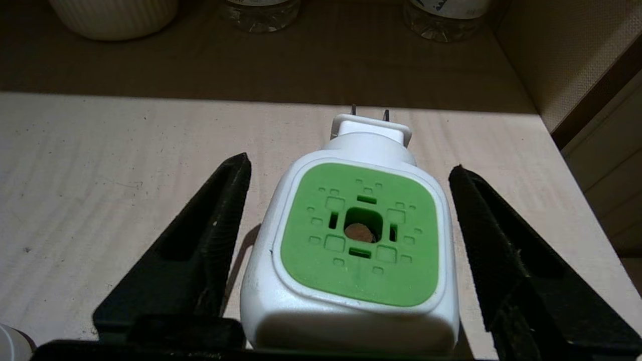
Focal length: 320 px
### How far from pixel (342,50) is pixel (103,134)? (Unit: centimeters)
19.3 centimeters

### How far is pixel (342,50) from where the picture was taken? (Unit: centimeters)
27.6 centimeters

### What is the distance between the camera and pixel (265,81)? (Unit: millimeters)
251 millimeters

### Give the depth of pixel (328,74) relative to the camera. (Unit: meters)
0.256 meters

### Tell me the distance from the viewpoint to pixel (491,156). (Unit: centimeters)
20.5 centimeters

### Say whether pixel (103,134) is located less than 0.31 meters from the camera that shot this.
yes

